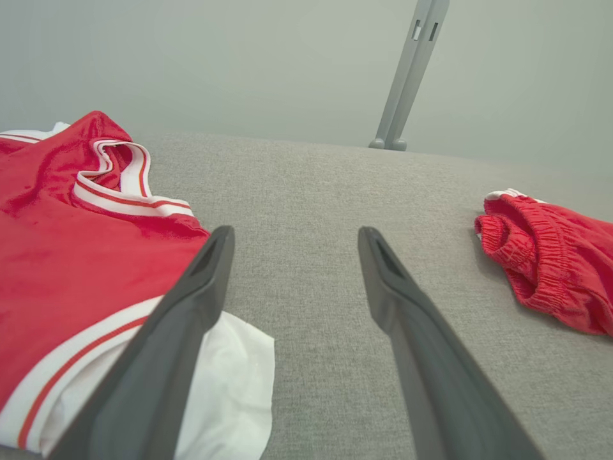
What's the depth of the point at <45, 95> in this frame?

0.524 m.

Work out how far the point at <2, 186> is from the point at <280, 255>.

0.203 m.

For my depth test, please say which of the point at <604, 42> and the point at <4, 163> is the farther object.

The point at <604, 42>.

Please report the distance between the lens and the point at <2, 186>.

0.197 m.

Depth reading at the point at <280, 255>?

0.230 m.

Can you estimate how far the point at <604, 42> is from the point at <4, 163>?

1.046 m.

